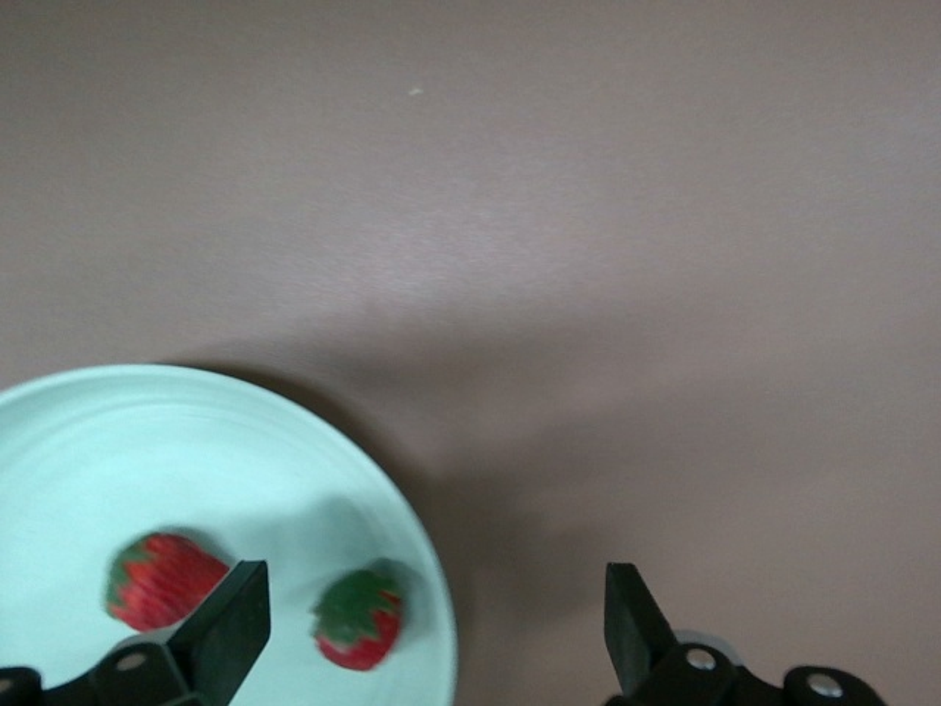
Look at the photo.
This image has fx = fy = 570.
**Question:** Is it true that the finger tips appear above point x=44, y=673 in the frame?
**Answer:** Yes.

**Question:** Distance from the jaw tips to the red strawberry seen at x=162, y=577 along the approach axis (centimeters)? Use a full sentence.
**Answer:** Looking down the gripper's axis, the fingertips are behind the red strawberry seen at x=162, y=577 by 1.9 cm.

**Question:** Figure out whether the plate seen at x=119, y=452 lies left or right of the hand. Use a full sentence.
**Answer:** In the photo, the plate seen at x=119, y=452 is found to the left of the gripper.

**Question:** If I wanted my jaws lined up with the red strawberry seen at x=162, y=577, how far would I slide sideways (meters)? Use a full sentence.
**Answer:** Taken left-right from the claw, the red strawberry seen at x=162, y=577 is located 0.092 m left.

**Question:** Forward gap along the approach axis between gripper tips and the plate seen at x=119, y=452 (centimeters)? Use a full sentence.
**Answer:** Along the tool axis, the plate seen at x=119, y=452 sits beyond the tool tip by 3.1 cm.

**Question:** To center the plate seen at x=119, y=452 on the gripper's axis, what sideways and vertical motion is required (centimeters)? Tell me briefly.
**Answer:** Go 11.1 cm left and 2.8 cm up.

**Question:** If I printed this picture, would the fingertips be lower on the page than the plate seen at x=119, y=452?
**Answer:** Yes.

